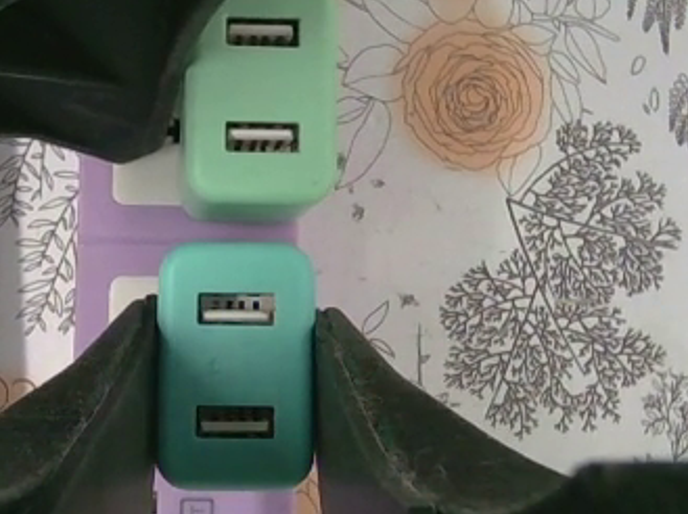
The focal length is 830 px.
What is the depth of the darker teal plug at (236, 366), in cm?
13.2
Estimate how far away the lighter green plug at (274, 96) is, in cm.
13.8
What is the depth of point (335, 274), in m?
0.21
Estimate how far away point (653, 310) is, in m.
0.22
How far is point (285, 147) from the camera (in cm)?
13.7
